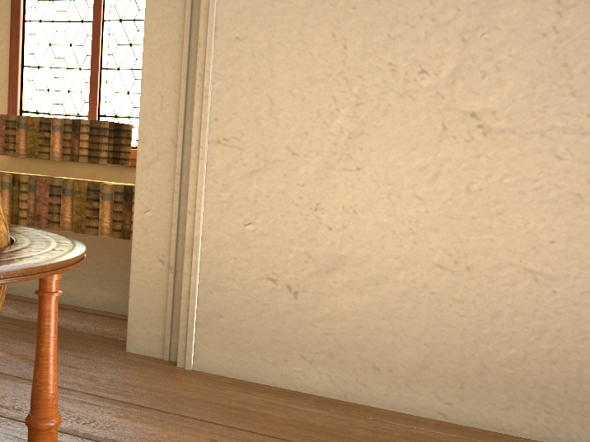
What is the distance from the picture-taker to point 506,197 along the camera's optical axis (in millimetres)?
3593

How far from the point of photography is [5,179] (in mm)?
5157

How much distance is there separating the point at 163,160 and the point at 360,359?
166 centimetres

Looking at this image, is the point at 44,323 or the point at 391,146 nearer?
the point at 44,323

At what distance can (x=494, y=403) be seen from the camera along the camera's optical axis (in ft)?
11.9

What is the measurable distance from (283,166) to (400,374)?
1.28 m

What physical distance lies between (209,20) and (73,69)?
197cm

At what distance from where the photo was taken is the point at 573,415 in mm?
3508

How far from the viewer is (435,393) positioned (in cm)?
375

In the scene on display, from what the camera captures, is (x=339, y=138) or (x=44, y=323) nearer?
(x=44, y=323)

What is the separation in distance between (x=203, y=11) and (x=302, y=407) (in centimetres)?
225

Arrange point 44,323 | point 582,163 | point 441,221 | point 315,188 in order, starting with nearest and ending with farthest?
point 44,323
point 582,163
point 441,221
point 315,188

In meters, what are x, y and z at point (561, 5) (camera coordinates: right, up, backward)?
(1.23, 0.99, -3.48)

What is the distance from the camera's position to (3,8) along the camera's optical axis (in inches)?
233

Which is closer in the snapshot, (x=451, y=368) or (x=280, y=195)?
(x=451, y=368)

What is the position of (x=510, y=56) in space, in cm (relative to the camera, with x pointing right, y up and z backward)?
(102, 78, -357)

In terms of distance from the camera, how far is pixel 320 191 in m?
3.94

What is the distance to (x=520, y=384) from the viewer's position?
3593 mm

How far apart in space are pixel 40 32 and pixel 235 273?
2921 mm

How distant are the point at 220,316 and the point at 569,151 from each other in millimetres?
2048

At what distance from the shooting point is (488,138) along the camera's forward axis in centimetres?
362

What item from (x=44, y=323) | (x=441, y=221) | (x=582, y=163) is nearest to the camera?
(x=44, y=323)

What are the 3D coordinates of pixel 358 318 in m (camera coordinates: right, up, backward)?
(0.34, -0.52, -3.88)
